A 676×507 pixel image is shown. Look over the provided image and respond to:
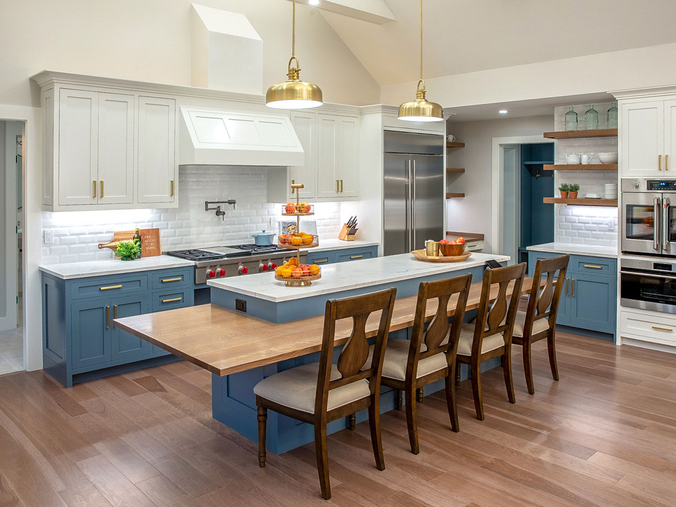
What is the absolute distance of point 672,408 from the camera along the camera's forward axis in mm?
4314

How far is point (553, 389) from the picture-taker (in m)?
4.71

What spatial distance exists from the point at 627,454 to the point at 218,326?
8.55 ft

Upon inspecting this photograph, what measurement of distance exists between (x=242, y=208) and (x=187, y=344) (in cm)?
377

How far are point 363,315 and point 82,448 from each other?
2.08 m

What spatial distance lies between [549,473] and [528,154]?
25.6 ft

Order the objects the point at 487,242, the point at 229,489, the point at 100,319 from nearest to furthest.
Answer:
the point at 229,489 < the point at 100,319 < the point at 487,242

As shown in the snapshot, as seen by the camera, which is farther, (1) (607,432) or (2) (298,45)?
(2) (298,45)

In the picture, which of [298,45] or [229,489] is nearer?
[229,489]

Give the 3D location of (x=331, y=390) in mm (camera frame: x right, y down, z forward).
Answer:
(-33, 739, 3170)

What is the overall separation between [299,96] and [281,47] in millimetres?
3880

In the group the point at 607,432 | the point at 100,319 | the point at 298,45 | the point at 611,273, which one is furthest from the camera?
the point at 298,45

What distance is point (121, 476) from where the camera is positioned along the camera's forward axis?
3370 mm

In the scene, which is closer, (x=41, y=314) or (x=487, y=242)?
(x=41, y=314)

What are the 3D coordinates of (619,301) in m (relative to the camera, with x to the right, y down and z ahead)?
(2.90, 0.49, 6.02)

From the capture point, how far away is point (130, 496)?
314cm

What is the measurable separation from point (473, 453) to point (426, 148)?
492cm

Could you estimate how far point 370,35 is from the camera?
7.35 m

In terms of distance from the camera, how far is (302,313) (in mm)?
3720

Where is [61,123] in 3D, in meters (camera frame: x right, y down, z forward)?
(-2.32, -1.09, 5.01)

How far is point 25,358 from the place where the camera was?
535 centimetres

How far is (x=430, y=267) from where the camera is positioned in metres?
4.75

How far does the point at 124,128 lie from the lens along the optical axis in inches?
211
